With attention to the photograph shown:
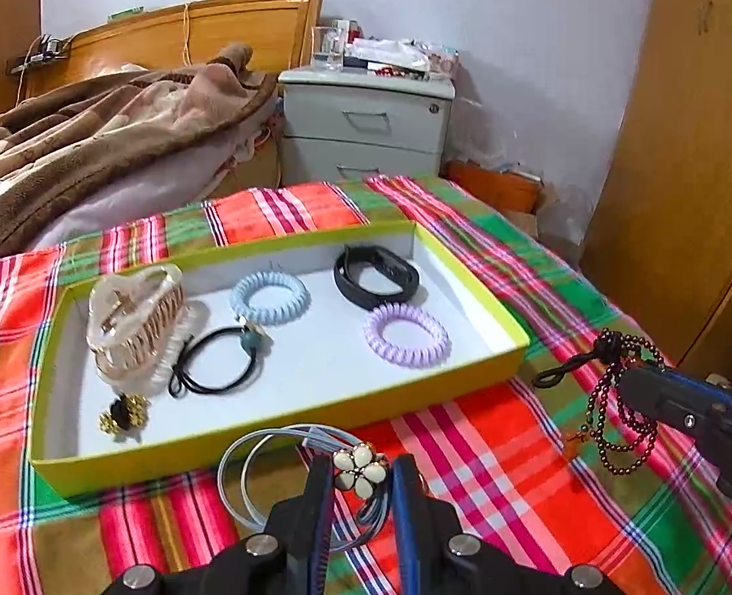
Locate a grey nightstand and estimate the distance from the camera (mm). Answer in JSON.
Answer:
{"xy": [367, 126], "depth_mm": 891}

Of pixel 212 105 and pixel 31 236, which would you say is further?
pixel 212 105

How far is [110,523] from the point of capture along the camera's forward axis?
5.51 inches

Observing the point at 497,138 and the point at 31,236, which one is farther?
the point at 497,138

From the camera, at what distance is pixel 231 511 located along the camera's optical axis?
0.518ft

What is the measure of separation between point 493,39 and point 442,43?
0.167 m

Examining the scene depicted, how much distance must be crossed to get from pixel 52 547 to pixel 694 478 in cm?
38.3

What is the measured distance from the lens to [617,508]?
6.78 inches

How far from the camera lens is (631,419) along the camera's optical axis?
150mm

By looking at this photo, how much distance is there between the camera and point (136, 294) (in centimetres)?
23.6

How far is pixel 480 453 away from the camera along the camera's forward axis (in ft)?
0.655

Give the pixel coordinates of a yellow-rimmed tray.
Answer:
(301, 413)

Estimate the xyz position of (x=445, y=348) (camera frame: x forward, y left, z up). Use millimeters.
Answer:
(256, -51, -32)

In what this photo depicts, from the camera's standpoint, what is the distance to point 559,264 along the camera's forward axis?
0.369 meters

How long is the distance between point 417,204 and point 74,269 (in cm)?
34.3

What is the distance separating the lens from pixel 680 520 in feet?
0.528

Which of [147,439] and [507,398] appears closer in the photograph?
[147,439]

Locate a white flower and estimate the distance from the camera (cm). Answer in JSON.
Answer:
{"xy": [361, 470], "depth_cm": 11.0}

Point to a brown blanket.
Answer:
(5, 172)

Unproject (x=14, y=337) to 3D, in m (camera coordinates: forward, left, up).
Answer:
(0.227, 0.274, -0.017)

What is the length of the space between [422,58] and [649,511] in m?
1.105
